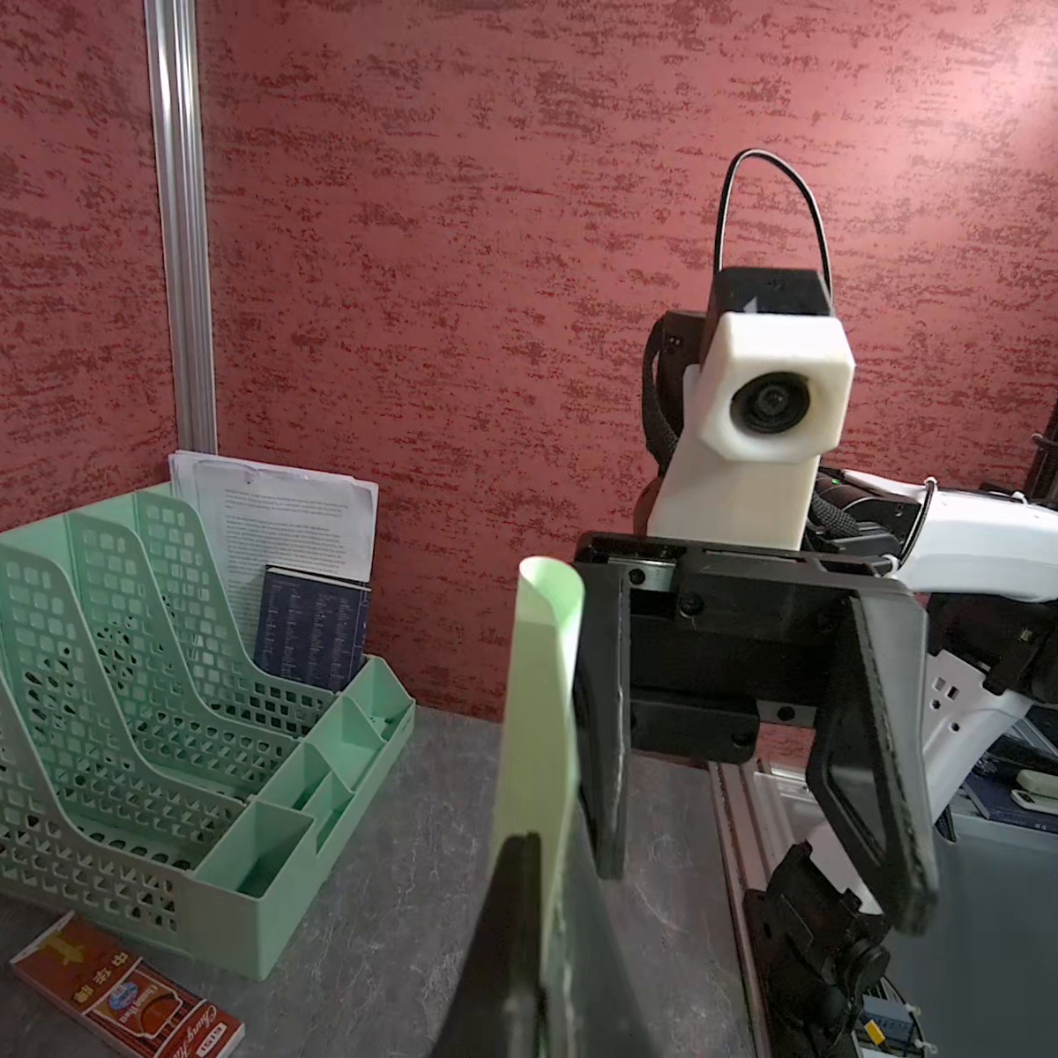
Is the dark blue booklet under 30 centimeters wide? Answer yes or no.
Yes.
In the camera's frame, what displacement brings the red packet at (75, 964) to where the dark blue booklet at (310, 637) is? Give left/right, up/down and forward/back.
8.9 centimeters right, then 20.0 centimeters up, then 25.8 centimeters forward.
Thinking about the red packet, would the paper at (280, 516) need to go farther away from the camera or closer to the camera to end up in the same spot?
Closer.
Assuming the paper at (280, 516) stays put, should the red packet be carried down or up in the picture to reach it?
Up.
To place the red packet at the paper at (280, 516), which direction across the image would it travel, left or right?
Right.
